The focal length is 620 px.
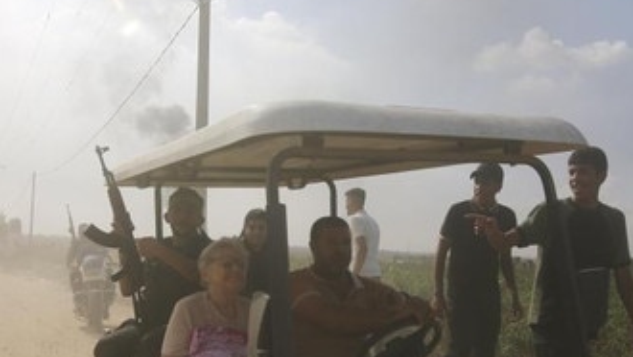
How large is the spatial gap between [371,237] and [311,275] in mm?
3645

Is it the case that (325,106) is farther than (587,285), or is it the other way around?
(587,285)

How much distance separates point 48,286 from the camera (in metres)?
23.4

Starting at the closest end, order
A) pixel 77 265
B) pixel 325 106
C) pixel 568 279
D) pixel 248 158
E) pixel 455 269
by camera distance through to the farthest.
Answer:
pixel 325 106 → pixel 568 279 → pixel 248 158 → pixel 455 269 → pixel 77 265

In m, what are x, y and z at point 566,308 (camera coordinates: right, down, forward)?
(1.15, 0.60, 2.95)

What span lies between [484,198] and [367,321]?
8.69 ft

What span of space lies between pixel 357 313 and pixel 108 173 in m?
2.29

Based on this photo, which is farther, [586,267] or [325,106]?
[586,267]

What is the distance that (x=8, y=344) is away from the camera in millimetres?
10109

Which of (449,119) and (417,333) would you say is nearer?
(449,119)

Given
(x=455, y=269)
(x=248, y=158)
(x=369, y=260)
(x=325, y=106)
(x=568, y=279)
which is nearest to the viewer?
(x=325, y=106)

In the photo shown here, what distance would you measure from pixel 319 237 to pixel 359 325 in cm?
57

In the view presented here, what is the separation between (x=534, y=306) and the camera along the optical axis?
4391 millimetres

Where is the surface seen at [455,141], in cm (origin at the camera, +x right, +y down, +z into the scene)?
(60, -16, 277)

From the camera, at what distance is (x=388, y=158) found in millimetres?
2911

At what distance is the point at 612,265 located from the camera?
14.7 feet

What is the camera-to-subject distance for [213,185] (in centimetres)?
512

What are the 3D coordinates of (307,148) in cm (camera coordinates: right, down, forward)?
(-4, -11, 232)

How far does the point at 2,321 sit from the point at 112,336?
35.0 ft

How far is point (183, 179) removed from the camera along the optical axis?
4768mm

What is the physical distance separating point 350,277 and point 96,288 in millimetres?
9909

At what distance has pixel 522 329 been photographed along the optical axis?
33.4ft

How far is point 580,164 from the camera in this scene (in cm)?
446
